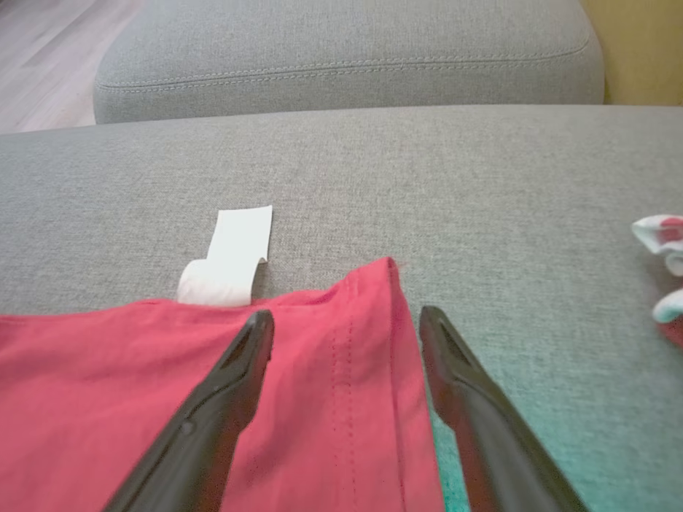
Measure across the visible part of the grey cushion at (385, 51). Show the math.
Real size: about 50.0 cm
Edges: (102, 62), (596, 43)
Size in the image = sqrt((596 - 102)^2 + (62 - 43)^2) = 494 px
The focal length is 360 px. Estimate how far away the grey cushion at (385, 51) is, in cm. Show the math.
Depth = focal length * real size / size in the image = 360 * 50.0 / 494 = 36.4 cm
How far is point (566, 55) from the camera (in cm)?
31.4
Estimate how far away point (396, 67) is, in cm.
32.1
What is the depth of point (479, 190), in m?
0.16
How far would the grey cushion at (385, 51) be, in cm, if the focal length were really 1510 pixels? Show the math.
Depth = focal length * real size / size in the image = 1510 * 50.0 / 494 = 152.8 cm
